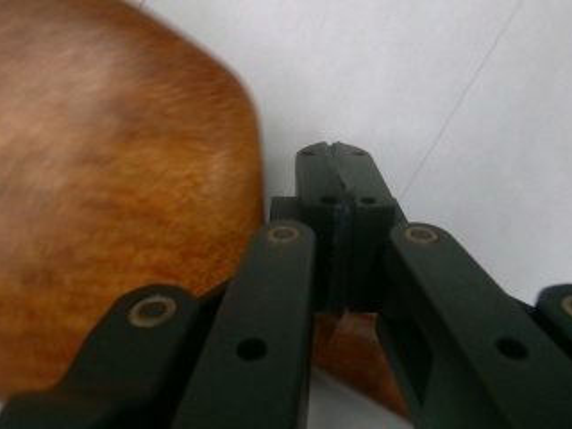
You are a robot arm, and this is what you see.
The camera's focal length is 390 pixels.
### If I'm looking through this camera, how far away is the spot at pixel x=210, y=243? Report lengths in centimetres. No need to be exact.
10

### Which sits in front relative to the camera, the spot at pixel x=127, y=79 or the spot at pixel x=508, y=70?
spot at pixel x=127, y=79

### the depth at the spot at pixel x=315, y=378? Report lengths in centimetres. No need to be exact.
11

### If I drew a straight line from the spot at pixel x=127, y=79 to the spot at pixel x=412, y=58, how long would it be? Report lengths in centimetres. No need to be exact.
8

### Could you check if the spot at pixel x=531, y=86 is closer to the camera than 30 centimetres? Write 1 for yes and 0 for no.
1

